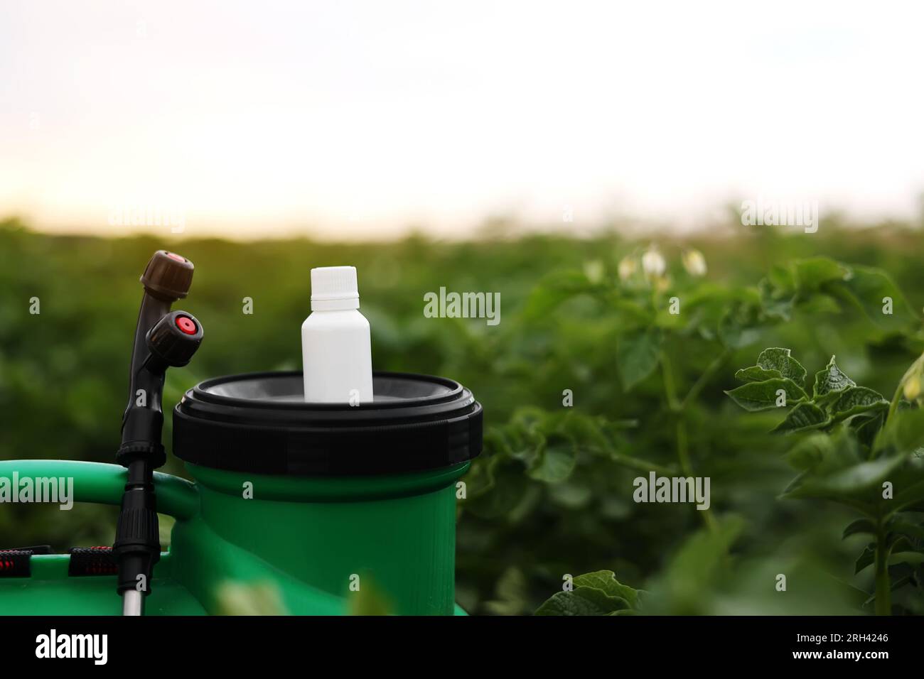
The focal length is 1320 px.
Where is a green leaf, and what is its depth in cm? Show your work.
Position in the image: (849, 483)
Opposite edges: (785, 496), (903, 462)
Span in the image = √((903 - 785)² + (496 - 462)²) = 123 px
Actual span ≈ 5.4 cm
Distance from the camera = focal length × actual span / span in the image = 1320 × 5.4 / 123 = 58.0 cm
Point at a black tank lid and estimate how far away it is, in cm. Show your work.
Position in the image: (328, 430)
Opposite edges: (175, 427), (480, 427)
Span in the image = 480 - 175 = 305 px
Actual span ≈ 15.1 cm
Distance from the camera = focal length × actual span / span in the image = 1320 × 15.1 / 305 = 65.4 cm
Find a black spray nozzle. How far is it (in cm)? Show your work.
Position in the image: (148, 420)
Opposite edges: (126, 614), (171, 253)
Span in the image = √((171 - 126)² + (614 - 253)²) = 364 px
Actual span ≈ 19.0 cm
Distance from the camera = focal length × actual span / span in the image = 1320 × 19.0 / 364 = 68.9 cm
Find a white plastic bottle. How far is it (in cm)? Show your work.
Position in the image: (336, 340)
Opposite edges: (332, 266), (340, 401)
Span in the image = √((340 - 332)² + (401 - 266)²) = 135 px
Actual span ≈ 7.1 cm
Distance from the camera = focal length × actual span / span in the image = 1320 × 7.1 / 135 = 69.4 cm
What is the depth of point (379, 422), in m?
0.644
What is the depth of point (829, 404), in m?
0.671
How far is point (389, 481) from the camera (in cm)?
64.9
